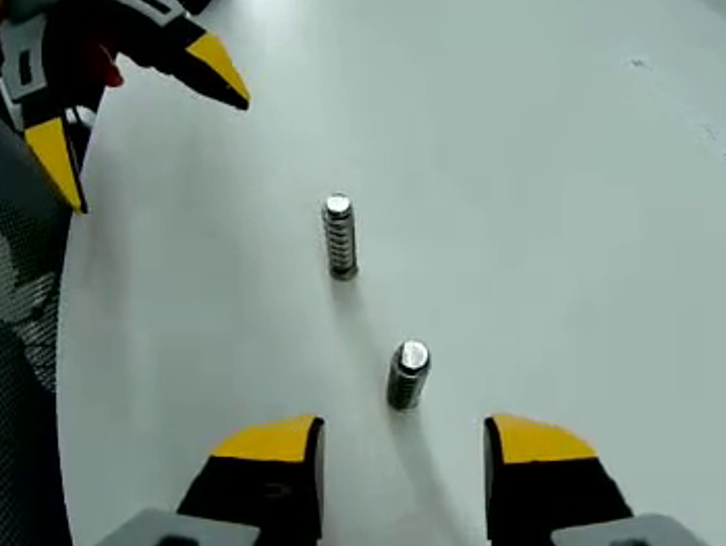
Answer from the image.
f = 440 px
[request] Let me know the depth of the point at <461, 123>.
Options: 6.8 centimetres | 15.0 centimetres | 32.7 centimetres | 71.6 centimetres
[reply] 32.7 centimetres
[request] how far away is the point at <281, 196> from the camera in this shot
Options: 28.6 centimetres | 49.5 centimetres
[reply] 28.6 centimetres
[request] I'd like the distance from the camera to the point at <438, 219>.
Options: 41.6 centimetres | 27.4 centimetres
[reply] 27.4 centimetres
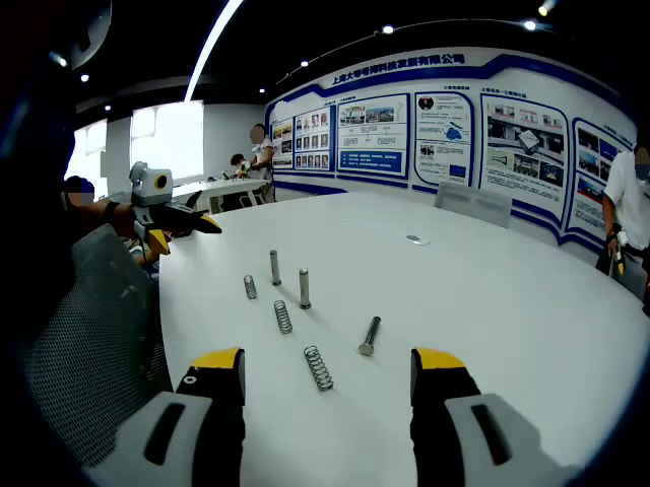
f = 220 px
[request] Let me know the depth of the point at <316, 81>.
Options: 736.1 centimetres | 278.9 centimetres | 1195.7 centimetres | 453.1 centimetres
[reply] 278.9 centimetres
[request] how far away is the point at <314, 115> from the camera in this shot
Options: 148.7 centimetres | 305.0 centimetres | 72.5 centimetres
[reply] 305.0 centimetres
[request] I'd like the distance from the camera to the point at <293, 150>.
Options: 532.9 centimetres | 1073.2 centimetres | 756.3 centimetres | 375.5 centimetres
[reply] 375.5 centimetres
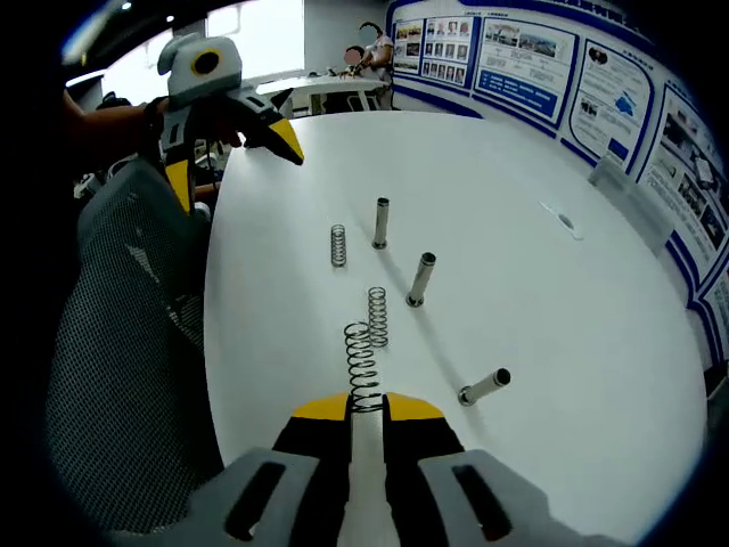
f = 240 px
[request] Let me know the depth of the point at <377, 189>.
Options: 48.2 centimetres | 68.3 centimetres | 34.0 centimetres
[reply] 34.0 centimetres
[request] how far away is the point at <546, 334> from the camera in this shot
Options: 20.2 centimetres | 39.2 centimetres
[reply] 20.2 centimetres
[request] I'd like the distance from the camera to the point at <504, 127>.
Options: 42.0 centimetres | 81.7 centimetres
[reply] 81.7 centimetres
